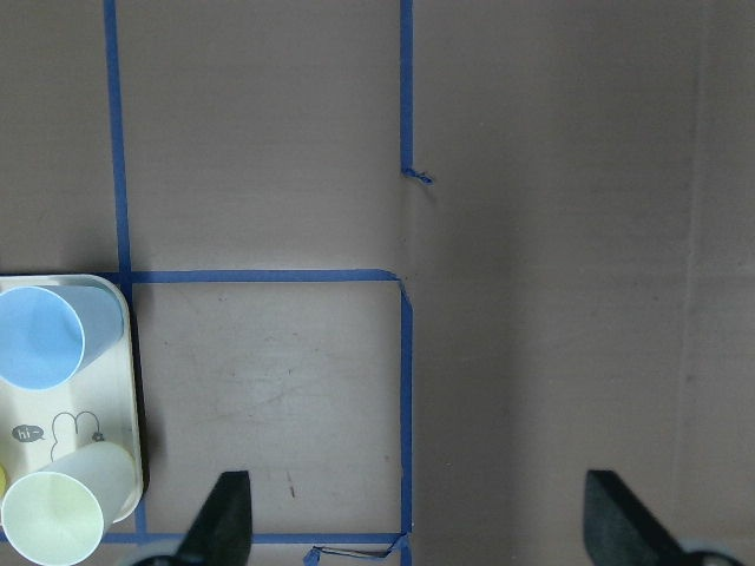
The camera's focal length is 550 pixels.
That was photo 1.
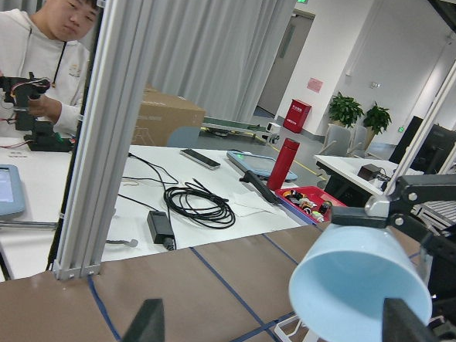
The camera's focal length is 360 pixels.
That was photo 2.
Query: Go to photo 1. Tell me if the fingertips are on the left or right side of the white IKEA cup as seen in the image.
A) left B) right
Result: B
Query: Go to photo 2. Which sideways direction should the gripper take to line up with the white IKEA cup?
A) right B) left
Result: A
